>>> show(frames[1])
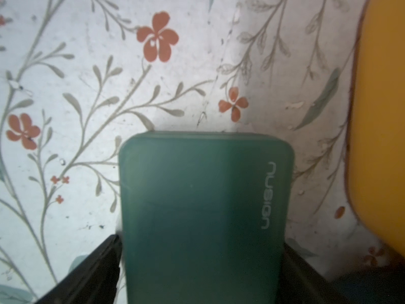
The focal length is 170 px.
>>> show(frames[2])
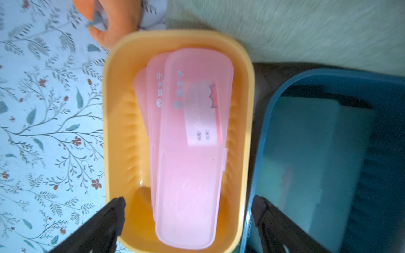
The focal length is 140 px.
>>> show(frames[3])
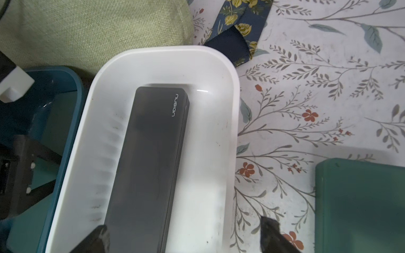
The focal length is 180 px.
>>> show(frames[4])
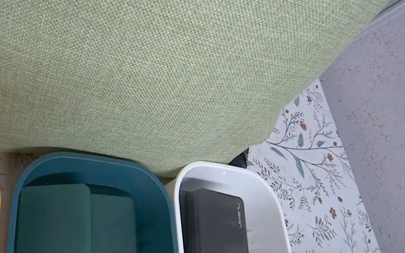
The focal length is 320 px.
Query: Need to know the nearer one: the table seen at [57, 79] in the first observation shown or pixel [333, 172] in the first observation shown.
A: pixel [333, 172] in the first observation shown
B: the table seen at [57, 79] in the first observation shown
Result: B
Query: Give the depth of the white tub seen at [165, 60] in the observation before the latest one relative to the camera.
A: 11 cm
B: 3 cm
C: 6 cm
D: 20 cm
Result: D
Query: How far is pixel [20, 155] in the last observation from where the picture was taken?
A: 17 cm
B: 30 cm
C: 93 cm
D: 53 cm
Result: B
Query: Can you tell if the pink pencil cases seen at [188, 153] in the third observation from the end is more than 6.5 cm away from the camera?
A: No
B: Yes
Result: B
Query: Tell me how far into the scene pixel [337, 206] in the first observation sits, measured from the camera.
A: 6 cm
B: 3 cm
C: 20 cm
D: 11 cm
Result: D
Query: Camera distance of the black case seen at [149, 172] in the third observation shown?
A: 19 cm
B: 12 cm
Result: A
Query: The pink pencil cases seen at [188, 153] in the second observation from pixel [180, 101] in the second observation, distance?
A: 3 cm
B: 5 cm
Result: B
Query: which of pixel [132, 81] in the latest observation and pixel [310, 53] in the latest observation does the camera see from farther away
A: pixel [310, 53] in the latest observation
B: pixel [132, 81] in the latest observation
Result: A
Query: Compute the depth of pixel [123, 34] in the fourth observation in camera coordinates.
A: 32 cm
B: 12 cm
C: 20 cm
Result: C
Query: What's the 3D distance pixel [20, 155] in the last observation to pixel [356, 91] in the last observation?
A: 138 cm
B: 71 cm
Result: B
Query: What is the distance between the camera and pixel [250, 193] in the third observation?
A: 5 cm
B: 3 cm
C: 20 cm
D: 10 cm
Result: C
